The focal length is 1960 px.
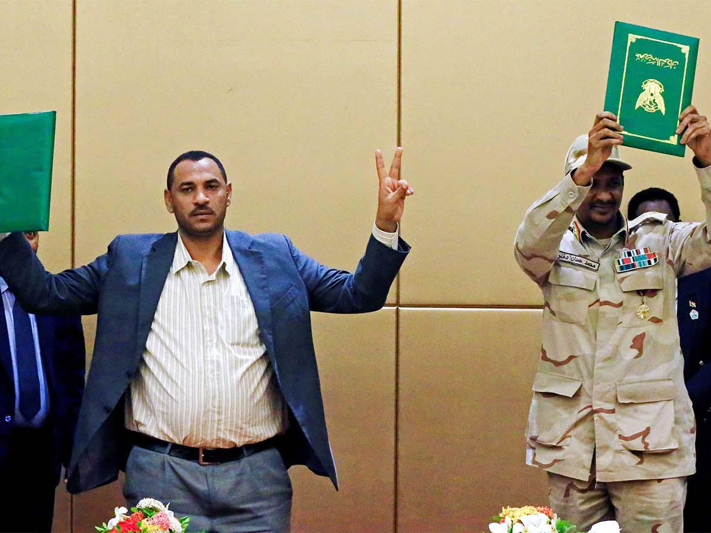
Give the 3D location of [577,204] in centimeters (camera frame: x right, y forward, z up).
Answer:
(72, 635, 20)

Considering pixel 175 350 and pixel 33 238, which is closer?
pixel 175 350

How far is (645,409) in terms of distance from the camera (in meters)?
6.36

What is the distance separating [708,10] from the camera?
30.0 ft

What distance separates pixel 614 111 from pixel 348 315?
3285 mm

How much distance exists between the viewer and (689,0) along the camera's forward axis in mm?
9168

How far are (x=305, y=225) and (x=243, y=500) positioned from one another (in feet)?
9.75

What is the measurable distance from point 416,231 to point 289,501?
273 centimetres

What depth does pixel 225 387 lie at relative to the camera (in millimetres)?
6396

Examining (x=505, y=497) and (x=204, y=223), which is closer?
(x=204, y=223)

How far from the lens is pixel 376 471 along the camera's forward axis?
30.3ft

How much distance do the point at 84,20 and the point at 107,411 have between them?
3417mm

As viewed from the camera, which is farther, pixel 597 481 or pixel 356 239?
pixel 356 239

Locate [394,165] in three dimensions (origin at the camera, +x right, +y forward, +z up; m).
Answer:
(0.13, 6.37, 0.33)

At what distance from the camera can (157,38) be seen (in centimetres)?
934

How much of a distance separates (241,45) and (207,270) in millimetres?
2792

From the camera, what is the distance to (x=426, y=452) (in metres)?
9.21

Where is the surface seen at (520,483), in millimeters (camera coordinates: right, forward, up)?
(770, 9146, -1014)

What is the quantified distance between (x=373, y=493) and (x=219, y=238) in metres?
2.78

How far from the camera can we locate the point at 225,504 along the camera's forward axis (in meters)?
6.40

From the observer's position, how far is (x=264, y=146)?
30.4 feet
